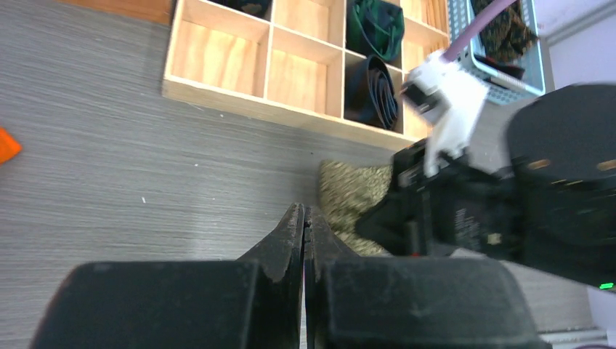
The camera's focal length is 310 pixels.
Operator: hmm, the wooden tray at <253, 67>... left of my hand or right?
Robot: left
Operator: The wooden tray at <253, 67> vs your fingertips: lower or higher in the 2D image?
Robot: higher
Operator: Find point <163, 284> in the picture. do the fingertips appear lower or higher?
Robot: higher
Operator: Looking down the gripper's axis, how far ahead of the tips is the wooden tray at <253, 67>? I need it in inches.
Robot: 12.1
